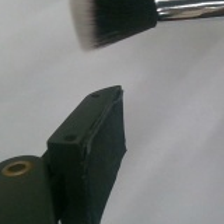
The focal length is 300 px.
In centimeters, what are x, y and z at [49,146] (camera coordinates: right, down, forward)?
(-1.4, 0.8, 7.6)

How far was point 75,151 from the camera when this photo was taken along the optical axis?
0.074 metres

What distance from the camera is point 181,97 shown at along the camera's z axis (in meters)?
0.215

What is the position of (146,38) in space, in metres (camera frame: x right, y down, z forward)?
(0.027, -0.057, 0.235)

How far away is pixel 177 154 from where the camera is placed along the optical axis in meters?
0.194

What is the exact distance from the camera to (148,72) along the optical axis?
0.726 feet

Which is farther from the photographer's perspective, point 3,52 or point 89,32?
point 3,52

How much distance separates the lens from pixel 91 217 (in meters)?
0.078

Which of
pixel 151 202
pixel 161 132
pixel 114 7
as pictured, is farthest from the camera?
pixel 161 132

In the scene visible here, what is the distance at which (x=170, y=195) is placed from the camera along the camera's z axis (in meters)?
0.181

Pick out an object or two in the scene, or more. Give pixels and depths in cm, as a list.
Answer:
- bristles [112,10]: 11.0 cm

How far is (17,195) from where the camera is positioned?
67 mm

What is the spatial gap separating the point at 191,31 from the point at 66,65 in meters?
0.106

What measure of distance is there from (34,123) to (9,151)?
0.067 feet

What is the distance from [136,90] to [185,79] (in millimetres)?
40

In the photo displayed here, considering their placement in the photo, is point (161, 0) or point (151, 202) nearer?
point (161, 0)

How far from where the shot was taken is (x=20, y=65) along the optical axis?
21.1 centimetres
